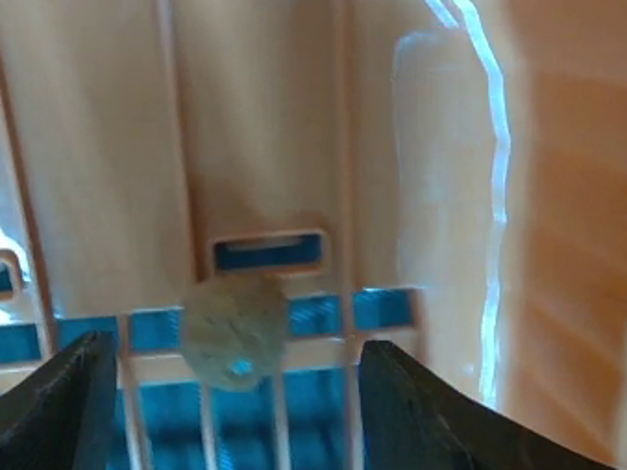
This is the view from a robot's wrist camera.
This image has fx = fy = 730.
Input: please estimate depth for the spot at (43,97)
Output: Around 13 cm
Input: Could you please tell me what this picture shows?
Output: It shows a roundish brownish object between two dark gripper fingers, in front of an orange-tan plastic surface with openings.
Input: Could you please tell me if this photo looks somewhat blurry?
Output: Yes, it does.
Input: How far into the scene is the small brownish ball at pixel (233,330), counting from the camera?
Output: Around 15 cm
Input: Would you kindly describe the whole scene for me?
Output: A glossy orange-tan plastic surface with raised ribs and rectangular openings fills most of the view, and blue shows through the openings. A roundish, brownish object sits near the lower middle. Two dark gripper fingers reach in from the bottom corners.
Input: Between the spot at (489,459) and the spot at (95,137), which is nearer the lens?
Output: The spot at (489,459)
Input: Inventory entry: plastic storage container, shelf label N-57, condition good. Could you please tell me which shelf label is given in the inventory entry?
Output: The shelf label given is N-57.
